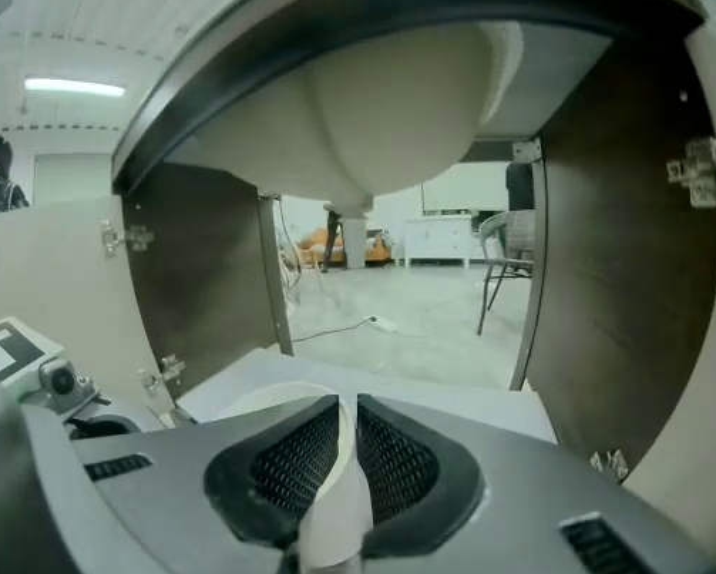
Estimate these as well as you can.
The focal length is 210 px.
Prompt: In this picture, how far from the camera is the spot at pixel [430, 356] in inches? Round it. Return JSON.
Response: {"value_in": 35}

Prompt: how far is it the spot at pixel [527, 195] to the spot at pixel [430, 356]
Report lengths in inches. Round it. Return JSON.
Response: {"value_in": 94}

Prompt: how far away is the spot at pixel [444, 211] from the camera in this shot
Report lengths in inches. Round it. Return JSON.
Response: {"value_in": 140}

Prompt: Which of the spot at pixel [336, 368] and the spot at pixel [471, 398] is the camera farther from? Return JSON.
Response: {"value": "spot at pixel [336, 368]"}

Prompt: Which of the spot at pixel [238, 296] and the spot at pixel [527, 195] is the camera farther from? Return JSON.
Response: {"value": "spot at pixel [527, 195]"}

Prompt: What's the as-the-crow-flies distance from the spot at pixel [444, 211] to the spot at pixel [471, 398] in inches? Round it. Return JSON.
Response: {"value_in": 148}

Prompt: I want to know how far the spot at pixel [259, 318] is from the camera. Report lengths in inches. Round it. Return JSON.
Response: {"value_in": 25}

